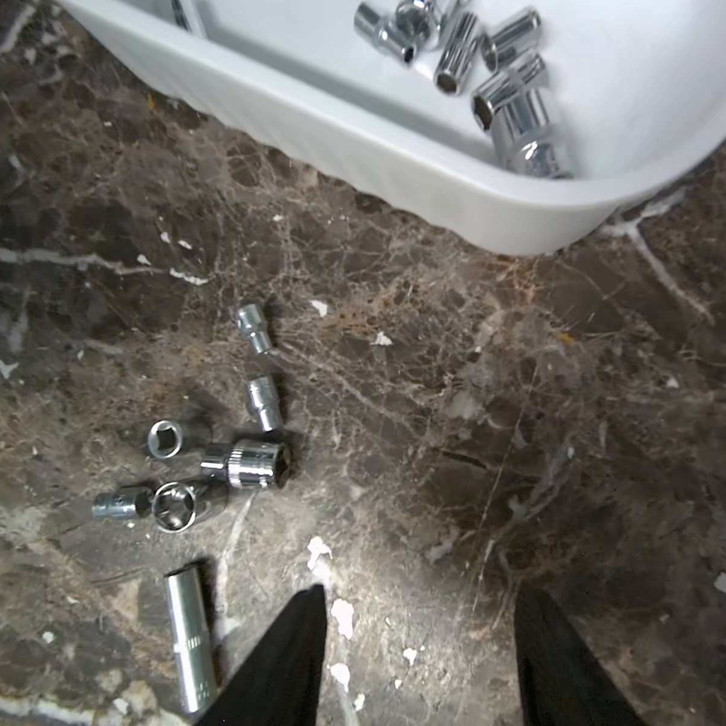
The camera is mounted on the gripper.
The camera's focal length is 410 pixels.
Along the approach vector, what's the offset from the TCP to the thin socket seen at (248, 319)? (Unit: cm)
8.6 centimeters ahead.
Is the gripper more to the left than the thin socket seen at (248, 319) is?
No
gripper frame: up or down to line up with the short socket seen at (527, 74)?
In the end effector's frame, pointing straight at the short socket seen at (527, 74) requires the gripper to move up.
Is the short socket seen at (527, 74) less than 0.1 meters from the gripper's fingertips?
No
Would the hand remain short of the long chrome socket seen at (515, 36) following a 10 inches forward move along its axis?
No
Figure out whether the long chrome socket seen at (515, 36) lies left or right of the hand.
Hmm, right.
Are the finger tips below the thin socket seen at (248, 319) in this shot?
Yes.
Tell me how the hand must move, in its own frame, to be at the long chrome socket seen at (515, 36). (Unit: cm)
Move 3.7 centimeters to the right, 12.5 centimeters up and 13.1 centimeters forward.
